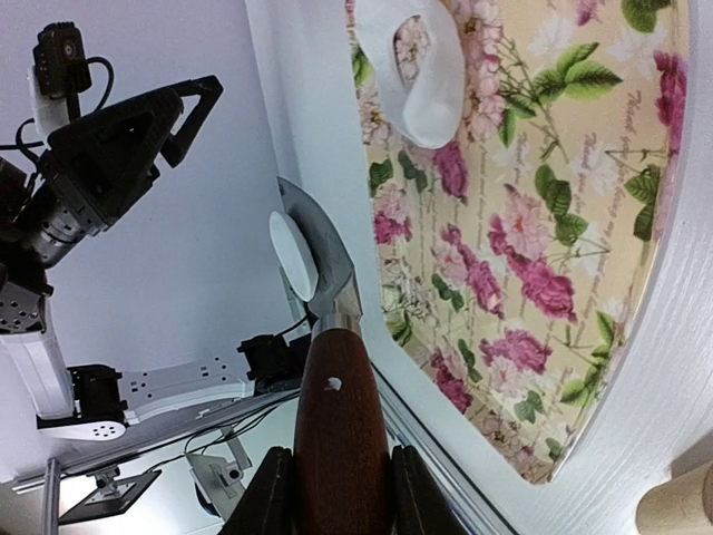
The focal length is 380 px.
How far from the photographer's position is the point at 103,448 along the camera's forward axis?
72.0 centimetres

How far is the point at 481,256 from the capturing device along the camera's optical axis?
0.697ft

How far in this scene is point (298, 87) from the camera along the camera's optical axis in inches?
15.90

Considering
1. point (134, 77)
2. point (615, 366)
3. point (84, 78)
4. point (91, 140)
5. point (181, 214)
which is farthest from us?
point (181, 214)

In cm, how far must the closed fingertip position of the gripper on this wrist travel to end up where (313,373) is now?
2.9

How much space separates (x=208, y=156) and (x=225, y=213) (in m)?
0.104

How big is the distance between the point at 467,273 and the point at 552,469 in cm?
14.2

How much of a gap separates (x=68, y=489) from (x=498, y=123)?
112.9 cm

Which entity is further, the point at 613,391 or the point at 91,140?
the point at 91,140

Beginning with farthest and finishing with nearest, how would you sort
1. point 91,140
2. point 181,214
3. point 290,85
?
1. point 181,214
2. point 290,85
3. point 91,140

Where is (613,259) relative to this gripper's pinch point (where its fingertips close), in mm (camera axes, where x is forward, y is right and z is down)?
(37, 106, -55)

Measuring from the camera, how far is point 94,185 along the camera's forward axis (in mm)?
184

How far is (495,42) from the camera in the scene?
5.66 inches

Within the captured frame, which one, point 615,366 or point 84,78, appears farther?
point 84,78

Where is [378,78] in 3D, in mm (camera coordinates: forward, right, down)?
(227, 19, -122)

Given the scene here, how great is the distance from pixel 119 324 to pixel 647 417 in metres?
0.753

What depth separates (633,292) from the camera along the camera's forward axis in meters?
0.125

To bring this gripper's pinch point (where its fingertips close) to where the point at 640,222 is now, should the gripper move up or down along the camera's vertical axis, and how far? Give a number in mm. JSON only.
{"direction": "up", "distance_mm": 68}

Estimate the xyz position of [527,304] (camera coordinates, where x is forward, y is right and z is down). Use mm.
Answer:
(189, 96, 20)

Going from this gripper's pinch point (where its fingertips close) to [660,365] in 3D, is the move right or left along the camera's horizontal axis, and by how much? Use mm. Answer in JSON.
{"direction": "right", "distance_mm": 130}

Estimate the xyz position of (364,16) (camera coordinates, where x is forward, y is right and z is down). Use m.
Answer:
(0.206, 0.011, -0.158)

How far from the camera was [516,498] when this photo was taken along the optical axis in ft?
0.856

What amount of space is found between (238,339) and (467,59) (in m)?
0.703

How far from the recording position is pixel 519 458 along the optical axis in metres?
0.227

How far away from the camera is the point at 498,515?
11.62 inches

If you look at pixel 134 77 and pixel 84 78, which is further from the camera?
pixel 134 77

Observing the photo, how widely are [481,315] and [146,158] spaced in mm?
220
